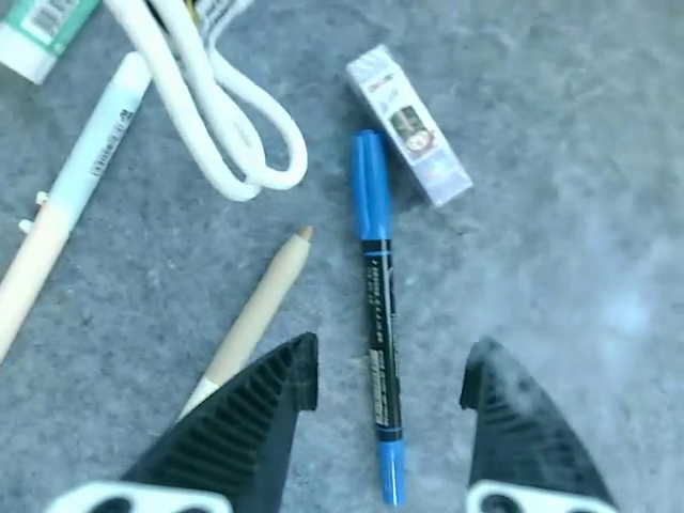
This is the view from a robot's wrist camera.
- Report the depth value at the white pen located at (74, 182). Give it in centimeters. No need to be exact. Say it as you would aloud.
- eighteen centimetres
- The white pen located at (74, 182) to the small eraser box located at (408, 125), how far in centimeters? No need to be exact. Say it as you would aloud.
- thirteen centimetres
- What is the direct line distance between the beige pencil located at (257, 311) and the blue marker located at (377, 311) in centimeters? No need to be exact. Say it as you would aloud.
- five centimetres
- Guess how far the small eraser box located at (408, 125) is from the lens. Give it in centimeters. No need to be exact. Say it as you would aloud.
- seventeen centimetres
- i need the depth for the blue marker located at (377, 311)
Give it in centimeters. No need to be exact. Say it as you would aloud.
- eighteen centimetres
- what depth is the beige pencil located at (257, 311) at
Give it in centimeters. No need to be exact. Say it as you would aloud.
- eighteen centimetres
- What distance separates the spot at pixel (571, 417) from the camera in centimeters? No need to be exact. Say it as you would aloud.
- nineteen centimetres
